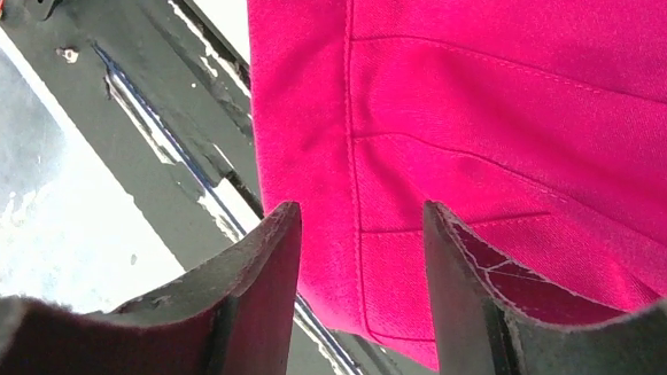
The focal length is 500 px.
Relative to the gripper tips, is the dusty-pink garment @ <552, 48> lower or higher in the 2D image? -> Higher.
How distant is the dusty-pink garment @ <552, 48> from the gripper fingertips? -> 84 mm.
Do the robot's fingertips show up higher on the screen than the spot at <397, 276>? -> Yes.
